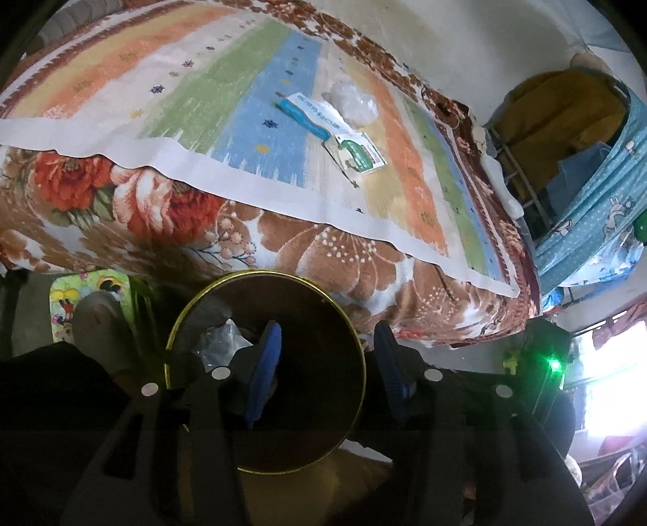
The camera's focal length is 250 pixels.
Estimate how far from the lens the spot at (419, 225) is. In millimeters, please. 431 millimeters
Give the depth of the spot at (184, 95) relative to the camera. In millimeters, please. 242 millimeters
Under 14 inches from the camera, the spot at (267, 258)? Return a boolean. true
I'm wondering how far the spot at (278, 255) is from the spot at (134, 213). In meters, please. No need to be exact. 0.17 meters
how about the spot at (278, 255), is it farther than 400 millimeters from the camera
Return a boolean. false
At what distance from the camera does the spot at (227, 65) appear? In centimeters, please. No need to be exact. 32 centimeters
